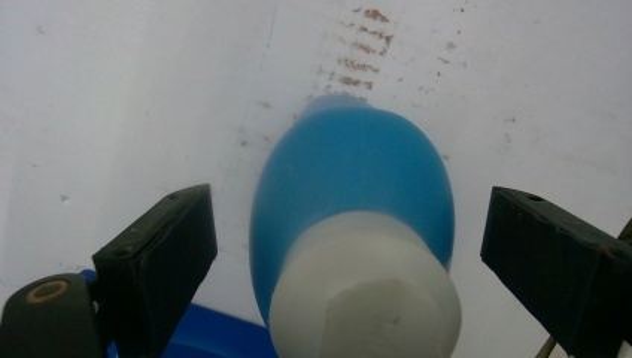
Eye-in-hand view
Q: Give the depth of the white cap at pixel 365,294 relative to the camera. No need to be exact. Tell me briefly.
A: Close to 45 mm.
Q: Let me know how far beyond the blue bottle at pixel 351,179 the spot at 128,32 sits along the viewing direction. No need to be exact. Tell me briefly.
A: It's 152 mm farther away.
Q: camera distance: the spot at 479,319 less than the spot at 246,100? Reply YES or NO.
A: NO
